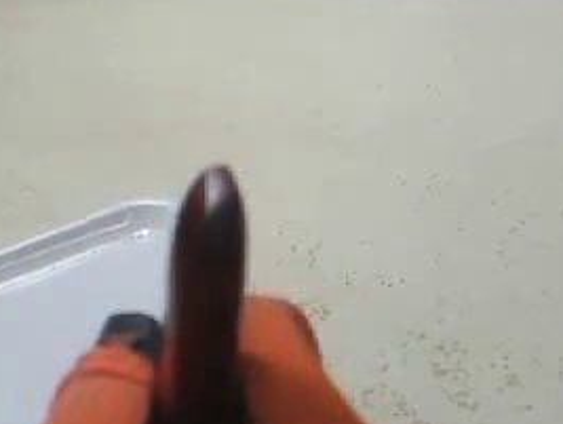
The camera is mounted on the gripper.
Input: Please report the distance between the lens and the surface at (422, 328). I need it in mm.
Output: 408 millimeters.
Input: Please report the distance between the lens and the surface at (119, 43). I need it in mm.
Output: 720 millimeters.
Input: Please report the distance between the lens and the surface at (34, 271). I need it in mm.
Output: 501 millimeters.
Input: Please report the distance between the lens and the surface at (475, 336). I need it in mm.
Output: 398 millimeters.
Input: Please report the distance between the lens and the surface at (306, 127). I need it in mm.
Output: 555 millimeters.
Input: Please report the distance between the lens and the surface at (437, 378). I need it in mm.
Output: 385 millimeters.
